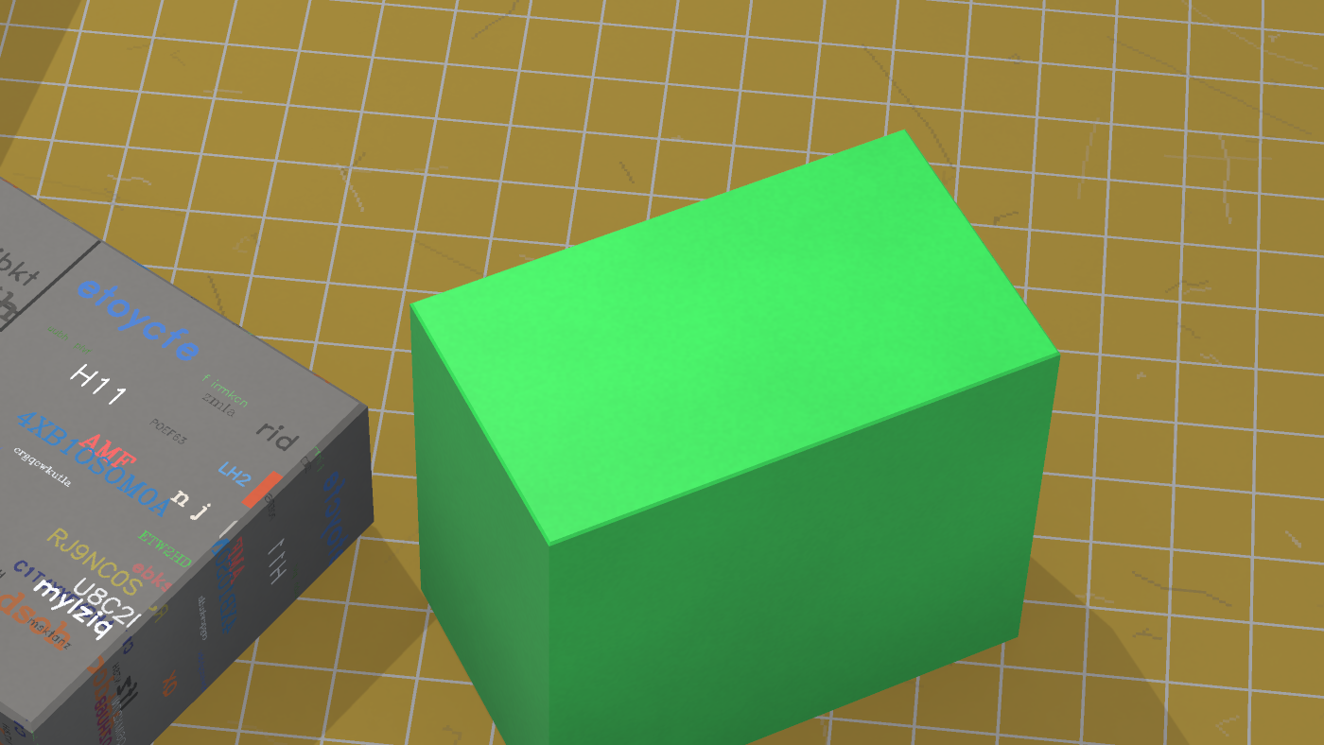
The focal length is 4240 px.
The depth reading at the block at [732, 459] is 511 mm.
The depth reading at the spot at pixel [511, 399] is 516 mm.
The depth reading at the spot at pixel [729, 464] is 510 mm.
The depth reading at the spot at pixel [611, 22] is 639 mm.
